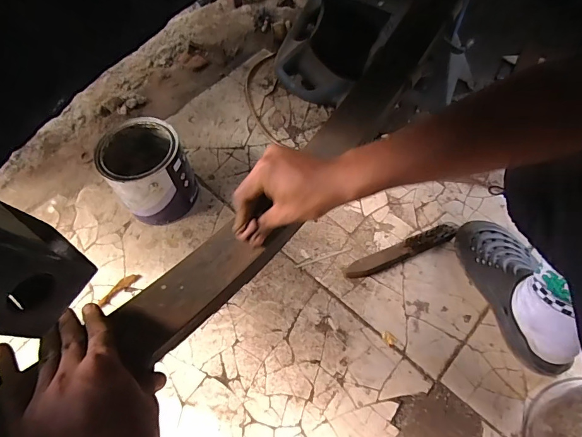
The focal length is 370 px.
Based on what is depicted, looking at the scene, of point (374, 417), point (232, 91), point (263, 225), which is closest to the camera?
point (263, 225)

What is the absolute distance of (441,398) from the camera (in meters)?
0.587

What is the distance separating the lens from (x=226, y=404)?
0.599 meters

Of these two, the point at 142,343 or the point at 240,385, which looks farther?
the point at 240,385

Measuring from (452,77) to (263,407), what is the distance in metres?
0.795

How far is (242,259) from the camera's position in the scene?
1.403 feet

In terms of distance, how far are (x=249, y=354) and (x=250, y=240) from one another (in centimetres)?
29.3

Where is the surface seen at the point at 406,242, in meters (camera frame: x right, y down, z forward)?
(0.215, 0.044, 0.695)

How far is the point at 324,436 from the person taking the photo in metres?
0.571

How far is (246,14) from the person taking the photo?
1066 millimetres

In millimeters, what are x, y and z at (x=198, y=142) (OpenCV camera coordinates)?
(-216, -177, 868)

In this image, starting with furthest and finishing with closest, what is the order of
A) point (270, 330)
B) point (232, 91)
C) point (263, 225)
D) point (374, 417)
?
point (232, 91) → point (270, 330) → point (374, 417) → point (263, 225)

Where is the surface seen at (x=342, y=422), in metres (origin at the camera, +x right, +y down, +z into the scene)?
(0.080, 0.317, 0.578)

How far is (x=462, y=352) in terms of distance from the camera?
61.3 cm

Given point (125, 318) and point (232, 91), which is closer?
point (125, 318)

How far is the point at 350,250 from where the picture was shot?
2.359 feet

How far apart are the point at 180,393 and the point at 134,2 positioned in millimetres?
568

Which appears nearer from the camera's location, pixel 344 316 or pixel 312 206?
pixel 312 206

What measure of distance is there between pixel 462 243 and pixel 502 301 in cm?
11.8

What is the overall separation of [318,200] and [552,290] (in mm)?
377

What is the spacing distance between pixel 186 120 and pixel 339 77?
380 mm

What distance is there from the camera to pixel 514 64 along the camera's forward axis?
3.098ft

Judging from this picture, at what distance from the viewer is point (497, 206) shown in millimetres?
743
